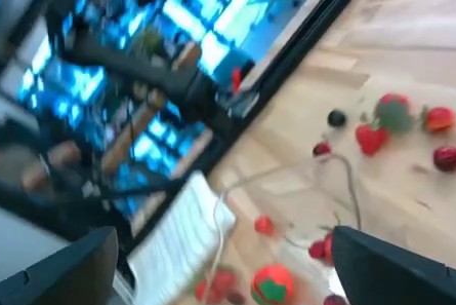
Operator: If the toy watermelon @ (273, 281) should be pushed away from the strawberry @ (371, 137), do the fingers go on its right or left side in the camera image?
Robot: right
Operator: Name the side of the strawberry @ (371, 137) where the toy watermelon @ (273, 281) isn't, right or left.
Robot: right
